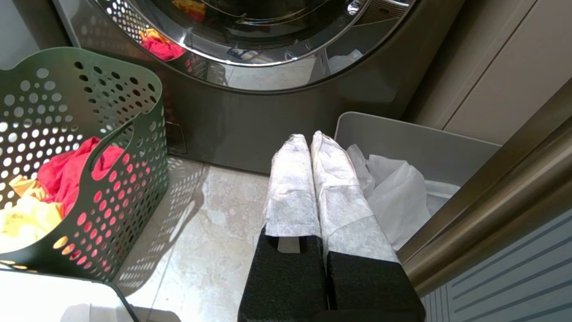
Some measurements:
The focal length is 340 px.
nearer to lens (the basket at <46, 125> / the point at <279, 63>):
the point at <279, 63>
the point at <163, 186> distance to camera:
77.5 cm
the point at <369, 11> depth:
49.7 cm
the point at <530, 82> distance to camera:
52.7 cm
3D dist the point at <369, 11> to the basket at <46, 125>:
65.3 cm
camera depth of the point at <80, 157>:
68.3 cm
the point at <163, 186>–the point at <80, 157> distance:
17.6 cm
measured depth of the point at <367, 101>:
64.8 cm
